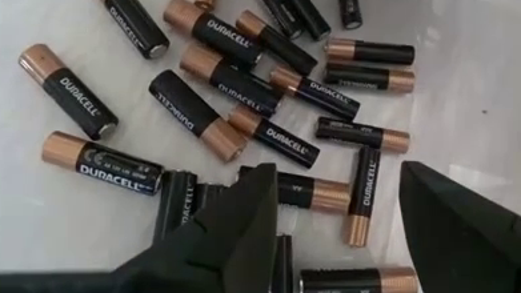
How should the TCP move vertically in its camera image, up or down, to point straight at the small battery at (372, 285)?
down
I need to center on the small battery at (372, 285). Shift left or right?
right
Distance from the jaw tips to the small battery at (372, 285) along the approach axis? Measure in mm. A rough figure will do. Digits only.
44
